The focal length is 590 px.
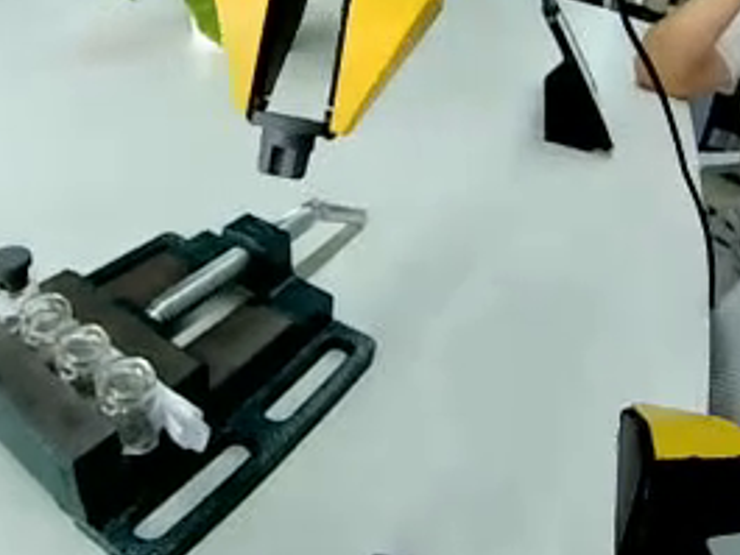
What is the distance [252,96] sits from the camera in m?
0.14

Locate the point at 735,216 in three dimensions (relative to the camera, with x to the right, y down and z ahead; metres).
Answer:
(0.722, -0.080, 0.998)

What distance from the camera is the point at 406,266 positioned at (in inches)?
13.99

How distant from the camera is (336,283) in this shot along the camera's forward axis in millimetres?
330

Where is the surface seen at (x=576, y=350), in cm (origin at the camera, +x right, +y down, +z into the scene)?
(11.5, 4.3, 31.4)

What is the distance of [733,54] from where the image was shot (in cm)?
81.1

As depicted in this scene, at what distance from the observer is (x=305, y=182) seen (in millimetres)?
416

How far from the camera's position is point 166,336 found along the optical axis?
0.23 metres

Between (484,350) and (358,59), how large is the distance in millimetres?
205

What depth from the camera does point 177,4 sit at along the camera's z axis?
32.33 inches

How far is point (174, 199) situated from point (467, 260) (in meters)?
0.19

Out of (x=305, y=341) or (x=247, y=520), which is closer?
(x=247, y=520)

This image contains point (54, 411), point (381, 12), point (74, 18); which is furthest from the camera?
point (74, 18)

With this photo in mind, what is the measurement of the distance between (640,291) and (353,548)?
26.3 cm

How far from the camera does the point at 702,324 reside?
0.35 m

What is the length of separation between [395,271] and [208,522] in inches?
7.60

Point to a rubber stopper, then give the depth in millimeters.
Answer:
[291,154], 140 millimeters

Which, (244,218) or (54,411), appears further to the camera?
(244,218)
